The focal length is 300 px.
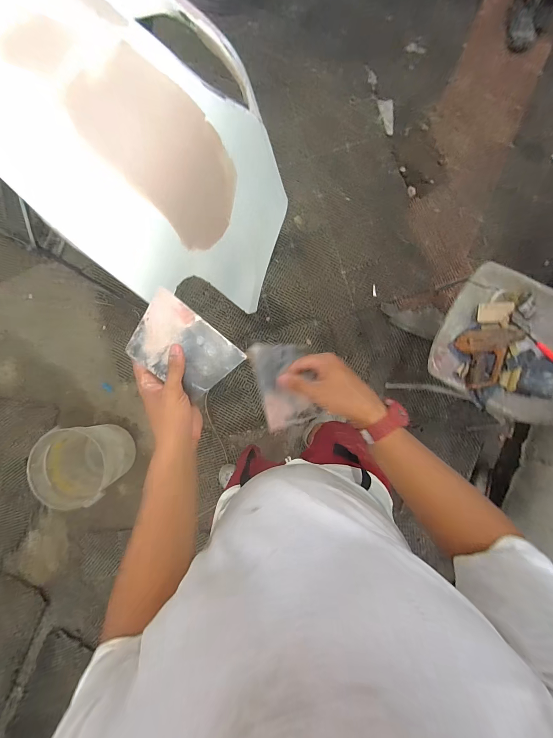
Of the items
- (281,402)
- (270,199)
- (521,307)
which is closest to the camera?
(281,402)

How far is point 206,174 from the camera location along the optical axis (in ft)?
2.126

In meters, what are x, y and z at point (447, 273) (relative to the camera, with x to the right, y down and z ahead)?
(0.830, -0.461, 1.465)

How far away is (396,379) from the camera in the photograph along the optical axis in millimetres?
1491

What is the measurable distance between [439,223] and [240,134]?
1.208m

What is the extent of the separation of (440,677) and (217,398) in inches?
52.76

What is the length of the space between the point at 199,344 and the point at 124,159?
0.420m

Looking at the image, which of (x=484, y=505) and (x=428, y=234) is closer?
(x=484, y=505)

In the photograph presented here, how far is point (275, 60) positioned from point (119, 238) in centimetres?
173.3

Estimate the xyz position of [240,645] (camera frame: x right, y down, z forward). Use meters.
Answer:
(-0.026, 0.204, 0.223)

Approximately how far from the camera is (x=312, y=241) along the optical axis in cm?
149.9

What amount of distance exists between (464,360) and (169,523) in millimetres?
1048

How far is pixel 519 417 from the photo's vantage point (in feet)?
3.555

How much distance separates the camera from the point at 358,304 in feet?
4.935

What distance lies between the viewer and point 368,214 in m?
1.485

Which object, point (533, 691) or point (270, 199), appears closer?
point (533, 691)

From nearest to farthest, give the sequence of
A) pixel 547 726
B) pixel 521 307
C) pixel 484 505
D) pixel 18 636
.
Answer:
pixel 547 726 < pixel 484 505 < pixel 521 307 < pixel 18 636

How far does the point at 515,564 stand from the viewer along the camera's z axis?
0.975 ft

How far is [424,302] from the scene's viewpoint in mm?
1487

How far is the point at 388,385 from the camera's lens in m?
1.435

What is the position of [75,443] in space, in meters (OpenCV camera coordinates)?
(-0.934, 0.346, 1.403)

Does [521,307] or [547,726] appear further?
[521,307]

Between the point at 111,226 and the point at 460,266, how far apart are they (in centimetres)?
152.4
